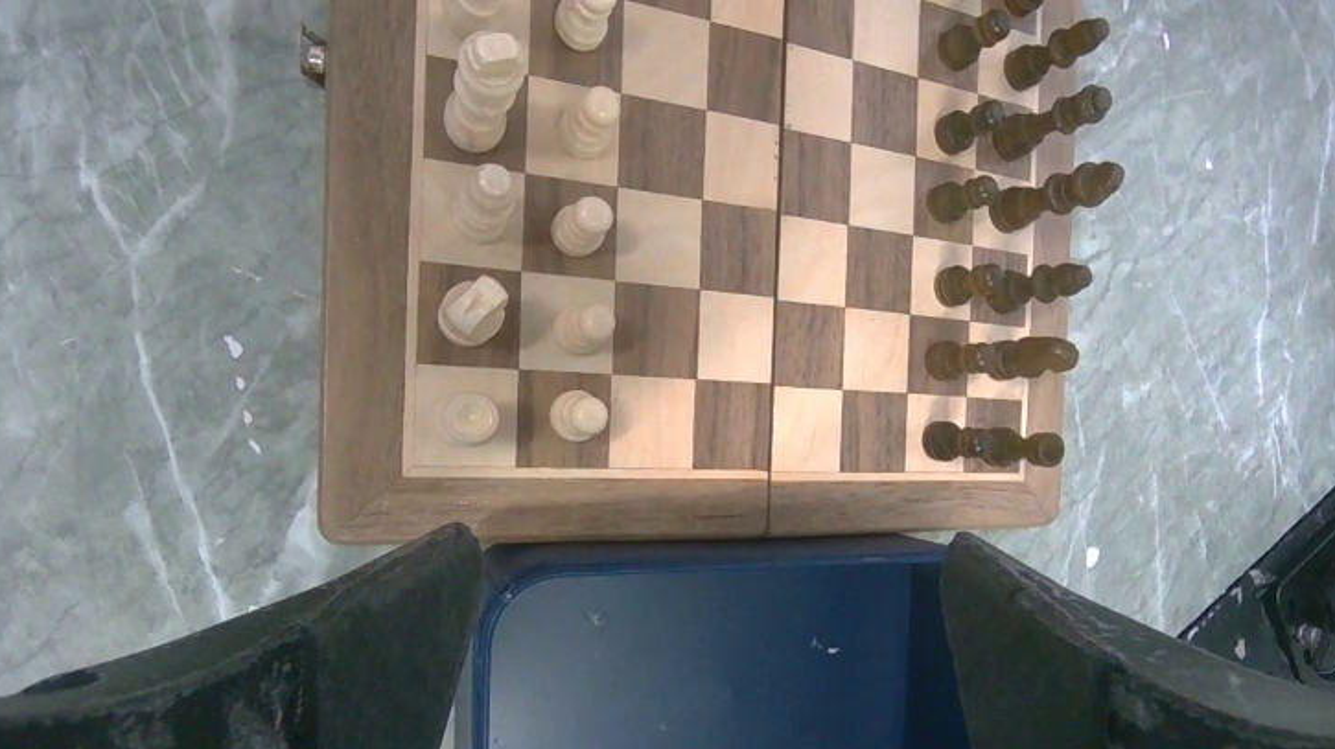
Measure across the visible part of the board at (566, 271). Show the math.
Physical size ≈ 21.3 cm
Edge pixels: (326, 271), (934, 271)
Size in the image = 934 - 326 = 608 px
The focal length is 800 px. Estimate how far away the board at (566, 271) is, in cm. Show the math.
Distance = focal length * physical size / size in the image = 800 * 21.3 / 608 = 28.0 cm
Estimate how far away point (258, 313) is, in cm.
24.1
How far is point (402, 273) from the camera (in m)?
0.23
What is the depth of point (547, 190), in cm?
25.1
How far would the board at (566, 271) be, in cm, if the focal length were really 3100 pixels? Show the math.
Distance = focal length * physical size / size in the image = 3100 * 21.3 / 608 = 108.6 cm
